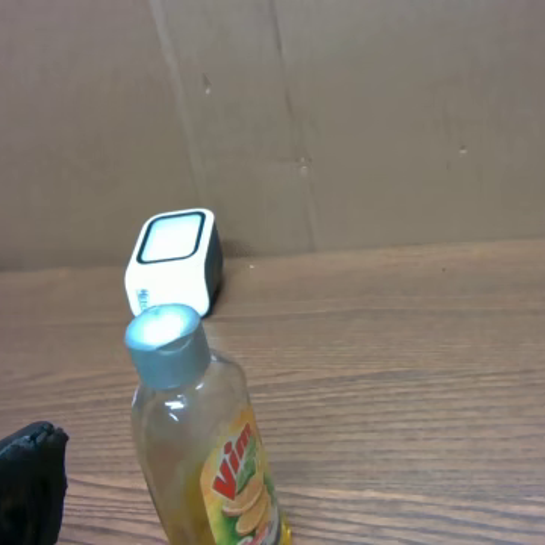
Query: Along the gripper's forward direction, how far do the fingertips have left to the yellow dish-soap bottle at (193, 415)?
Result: I'd say 9.4cm.
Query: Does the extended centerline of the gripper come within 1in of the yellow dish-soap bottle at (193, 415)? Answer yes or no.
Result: no
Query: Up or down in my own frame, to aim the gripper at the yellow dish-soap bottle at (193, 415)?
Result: You'd move down.
